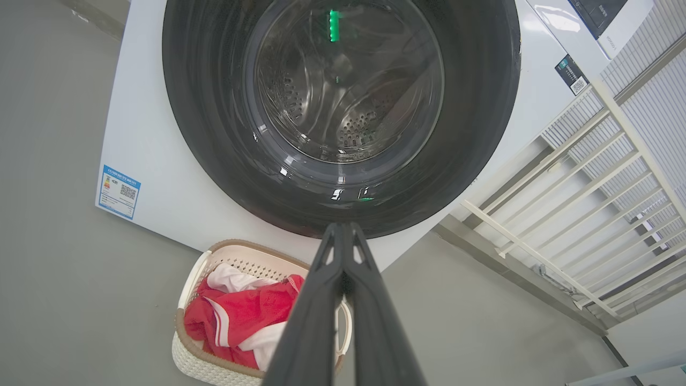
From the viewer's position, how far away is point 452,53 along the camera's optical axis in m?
0.343

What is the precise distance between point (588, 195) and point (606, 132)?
421 millimetres

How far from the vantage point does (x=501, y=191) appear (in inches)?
61.53

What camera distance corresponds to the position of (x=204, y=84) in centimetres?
35.4

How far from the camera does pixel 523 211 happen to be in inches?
62.22

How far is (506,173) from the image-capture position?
1.483 metres

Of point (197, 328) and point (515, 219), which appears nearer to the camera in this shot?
point (197, 328)

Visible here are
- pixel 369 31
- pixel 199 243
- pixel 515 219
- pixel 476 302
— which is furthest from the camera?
pixel 515 219

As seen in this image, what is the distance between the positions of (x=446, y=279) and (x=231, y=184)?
3.521ft

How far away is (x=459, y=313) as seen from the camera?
1.039 meters

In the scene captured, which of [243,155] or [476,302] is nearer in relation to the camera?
[243,155]

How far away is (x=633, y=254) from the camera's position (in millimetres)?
1677

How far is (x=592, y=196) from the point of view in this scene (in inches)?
58.57

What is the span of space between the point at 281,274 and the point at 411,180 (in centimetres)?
33.0

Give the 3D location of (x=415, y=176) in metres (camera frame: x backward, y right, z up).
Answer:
(-0.435, 0.122, 0.016)

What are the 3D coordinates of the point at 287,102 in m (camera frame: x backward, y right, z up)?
(-0.429, -0.088, 0.138)

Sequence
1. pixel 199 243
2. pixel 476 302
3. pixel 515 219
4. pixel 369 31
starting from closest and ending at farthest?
1. pixel 369 31
2. pixel 199 243
3. pixel 476 302
4. pixel 515 219

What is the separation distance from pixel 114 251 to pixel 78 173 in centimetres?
21.0

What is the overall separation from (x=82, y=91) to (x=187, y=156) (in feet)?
1.904

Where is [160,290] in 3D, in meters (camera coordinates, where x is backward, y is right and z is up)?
(-0.480, -0.336, -0.194)

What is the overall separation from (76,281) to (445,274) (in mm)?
1233

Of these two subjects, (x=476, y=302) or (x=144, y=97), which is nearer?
(x=144, y=97)

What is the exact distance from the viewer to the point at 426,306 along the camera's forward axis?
94.7 cm
